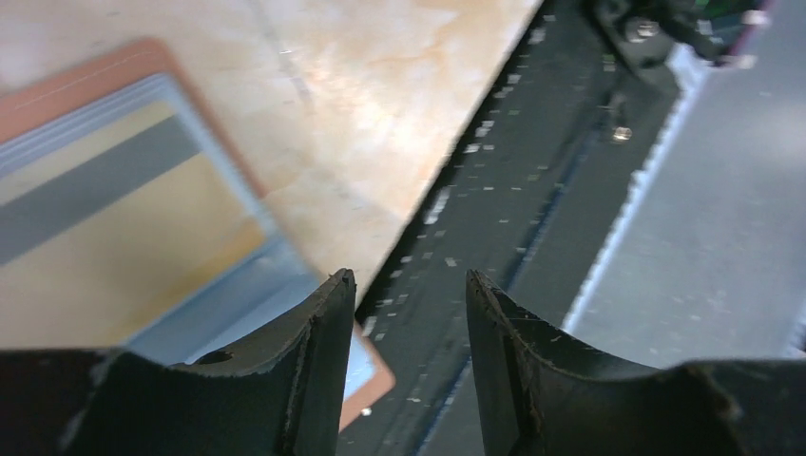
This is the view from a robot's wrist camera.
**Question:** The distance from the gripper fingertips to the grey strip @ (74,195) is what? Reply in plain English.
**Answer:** Something like 10.6cm.

